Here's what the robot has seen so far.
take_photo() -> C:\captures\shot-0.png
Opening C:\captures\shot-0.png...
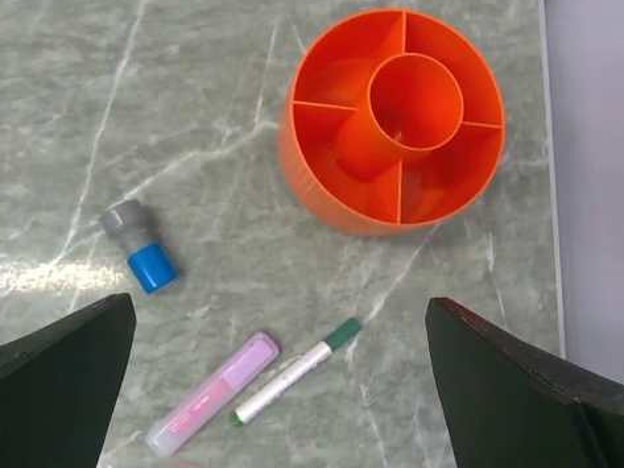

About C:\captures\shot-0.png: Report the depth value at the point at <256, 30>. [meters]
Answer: 0.440 m from the camera.
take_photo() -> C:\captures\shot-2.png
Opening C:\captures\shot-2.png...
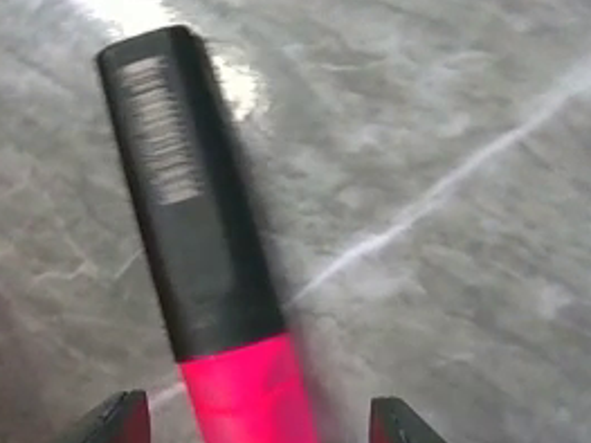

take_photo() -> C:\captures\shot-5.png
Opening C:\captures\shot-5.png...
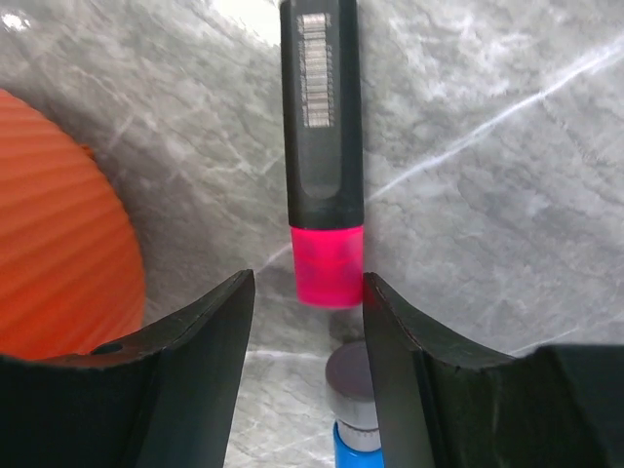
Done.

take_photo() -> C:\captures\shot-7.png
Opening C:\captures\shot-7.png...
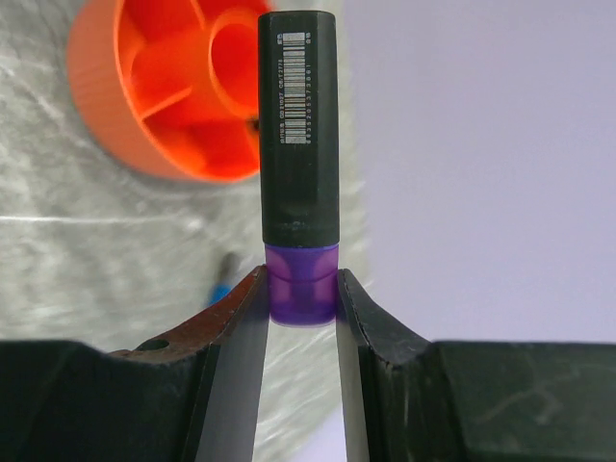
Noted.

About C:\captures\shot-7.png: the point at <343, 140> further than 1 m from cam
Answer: no
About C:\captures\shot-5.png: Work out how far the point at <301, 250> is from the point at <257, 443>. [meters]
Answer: Close to 0.122 m.
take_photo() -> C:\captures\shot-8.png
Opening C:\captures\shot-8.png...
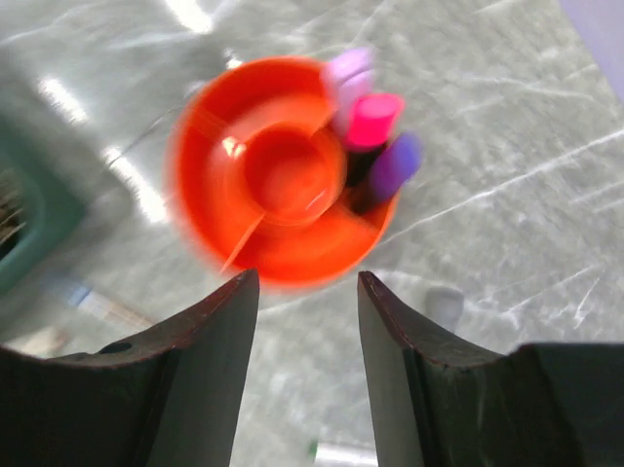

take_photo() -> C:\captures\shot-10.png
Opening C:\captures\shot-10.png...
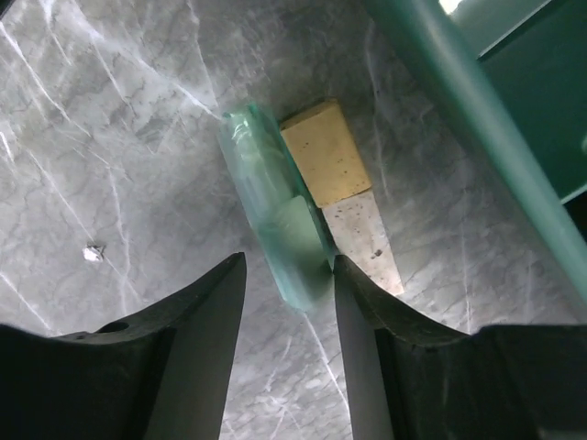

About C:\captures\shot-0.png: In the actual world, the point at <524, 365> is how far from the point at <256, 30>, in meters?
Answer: It's about 0.407 m.
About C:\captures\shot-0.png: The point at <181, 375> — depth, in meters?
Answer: About 0.393 m from the camera.
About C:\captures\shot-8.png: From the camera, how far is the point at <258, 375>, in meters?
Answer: 0.370 m from the camera.
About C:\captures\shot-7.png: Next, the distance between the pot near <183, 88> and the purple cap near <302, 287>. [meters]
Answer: 0.172 m
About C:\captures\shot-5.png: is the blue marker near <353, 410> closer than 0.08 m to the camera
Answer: no
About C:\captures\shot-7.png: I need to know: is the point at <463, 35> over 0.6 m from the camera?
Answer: no
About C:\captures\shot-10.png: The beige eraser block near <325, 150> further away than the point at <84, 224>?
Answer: no
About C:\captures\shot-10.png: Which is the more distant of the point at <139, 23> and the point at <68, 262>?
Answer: Farther: the point at <68, 262>
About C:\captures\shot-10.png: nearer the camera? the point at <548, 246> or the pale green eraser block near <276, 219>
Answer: The point at <548, 246>, I think.
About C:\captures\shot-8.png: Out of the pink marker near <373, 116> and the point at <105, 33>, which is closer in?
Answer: It's the pink marker near <373, 116>.
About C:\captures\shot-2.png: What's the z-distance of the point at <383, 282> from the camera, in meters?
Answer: Roughly 0.207 m.
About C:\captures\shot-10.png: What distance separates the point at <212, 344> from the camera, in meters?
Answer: About 0.098 m from the camera.
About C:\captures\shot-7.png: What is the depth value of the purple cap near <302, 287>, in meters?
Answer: I'd estimate 0.132 m.
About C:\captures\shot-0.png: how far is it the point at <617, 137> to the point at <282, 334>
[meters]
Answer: roughly 0.307 m
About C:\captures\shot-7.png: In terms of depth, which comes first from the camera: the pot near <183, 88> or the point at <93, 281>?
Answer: The pot near <183, 88> is nearer the lens.
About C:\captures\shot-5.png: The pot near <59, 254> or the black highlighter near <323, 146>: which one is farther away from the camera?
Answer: The more distant is the black highlighter.
